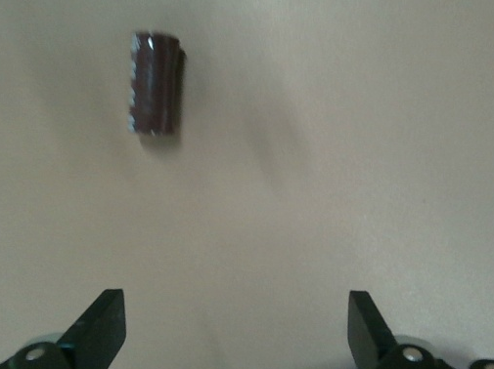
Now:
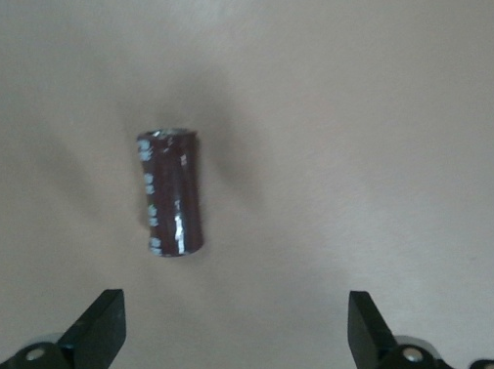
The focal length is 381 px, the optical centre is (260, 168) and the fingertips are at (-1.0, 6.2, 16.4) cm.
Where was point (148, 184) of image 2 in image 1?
[132, 71]
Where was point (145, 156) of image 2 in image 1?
[133, 49]
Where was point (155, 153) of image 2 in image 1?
[140, 46]
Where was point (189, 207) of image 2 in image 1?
[163, 96]
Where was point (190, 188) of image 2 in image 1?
[166, 82]
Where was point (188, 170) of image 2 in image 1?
[169, 69]
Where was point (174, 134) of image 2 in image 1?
[158, 34]
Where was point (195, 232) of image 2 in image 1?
[165, 119]
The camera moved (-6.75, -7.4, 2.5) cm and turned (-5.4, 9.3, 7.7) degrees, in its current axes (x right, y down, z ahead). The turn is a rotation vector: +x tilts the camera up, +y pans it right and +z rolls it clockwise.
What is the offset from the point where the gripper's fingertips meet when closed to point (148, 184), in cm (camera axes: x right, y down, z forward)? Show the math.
Match in image 1: (132, 71)
Lens distortion: small
With the camera's turn undone = (132, 71) rotated by (5.4, -9.3, -7.7) degrees = (38, 47)
Shift in y = 47 - 184 = -137 px
Pixels from centre = 47 - 168 = -121 px
Depth = (focal length * move down - pixels from centre * move ahead) / shift = (381 * (-7.4) - (-121) * 2.5) / (-137) = (-2819.4 - (-302.5)) / (-137) = -2516.9 / (-137) = 18.4 cm
Right of the camera = (x - centre x) * depth / focal length = (148 - 260) * 18.4 / 381 = -5.4 cm
Down from the camera = (y - centre y) * depth / focal length = (184 - 168) * 18.4 / 381 = 0.8 cm
From the fingertips = (right, down, depth) - fingertips = (-5.4, 0.8, 18.4) - (-1.0, 6.2, 16.4) = (-4.4, -5.4, 2.0) cm
Would the fingertips close on that exact spot? no
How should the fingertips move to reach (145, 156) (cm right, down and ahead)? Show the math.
Match in image 1: (133, 49)
Lens distortion: small
With the camera's turn undone = (133, 49) rotated by (5.4, -9.3, -7.7) degrees = (34, 22)
Shift in y = 22 - 156 = -134 px
Pixels from centre = 22 - 168 = -146 px
Depth = (focal length * move down - pixels from centre * move ahead) / shift = (381 * (-7.4) - (-146) * 2.5) / (-134) = (-2819.4 - (-365)) / (-134) = -2454.4 / (-134) = 18.3 cm
Right of the camera = (x - centre x) * depth / focal length = (145 - 260) * 18.3 / 381 = -5.5 cm
Down from the camera = (y - centre y) * depth / focal length = (156 - 168) * 18.3 / 381 = -0.6 cm
From the fingertips = (right, down, depth) - fingertips = (-5.5, -0.6, 18.3) - (-1.0, 6.2, 16.4) = (-4.5, -6.8, 1.9) cm
Would the fingertips close on that exact spot? no
